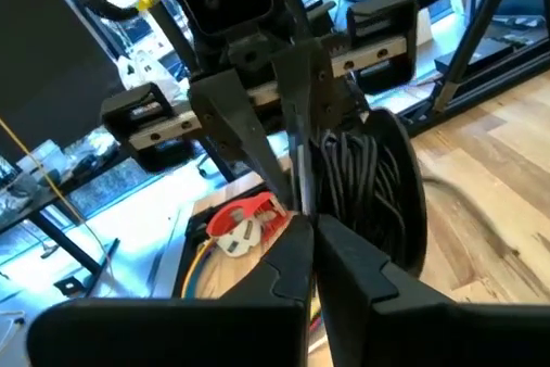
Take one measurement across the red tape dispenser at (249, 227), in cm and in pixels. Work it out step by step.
True span ≈ 8.5 cm
Edges: (235, 200), (257, 242)
Apparent span = sqrt((257 - 235)^2 + (242 - 200)^2) = 47 px
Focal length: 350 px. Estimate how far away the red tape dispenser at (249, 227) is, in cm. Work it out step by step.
Distance = focal length * true span / apparent span = 350 * 8.5 / 47 = 63.3 cm
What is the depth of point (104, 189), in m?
3.553
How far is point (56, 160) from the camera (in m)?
2.385
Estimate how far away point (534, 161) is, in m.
0.435
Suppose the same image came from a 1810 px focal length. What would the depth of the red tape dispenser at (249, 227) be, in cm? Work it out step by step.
Distance = focal length * true span / apparent span = 1810 * 8.5 / 47 = 327.3 cm
